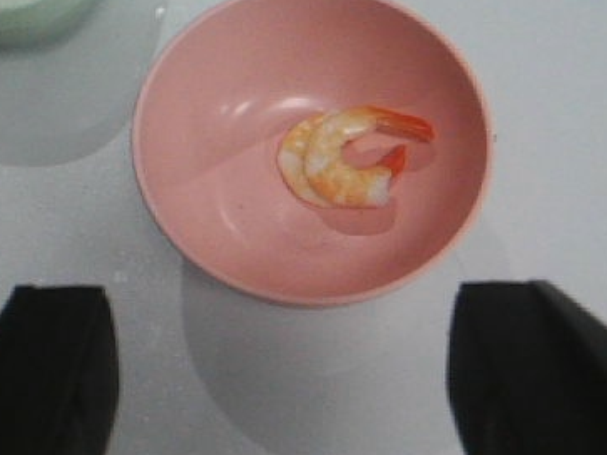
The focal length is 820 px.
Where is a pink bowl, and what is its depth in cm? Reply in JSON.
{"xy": [281, 54], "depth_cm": 35.2}
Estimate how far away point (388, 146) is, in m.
0.349
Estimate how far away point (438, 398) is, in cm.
31.9
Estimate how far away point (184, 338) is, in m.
0.331
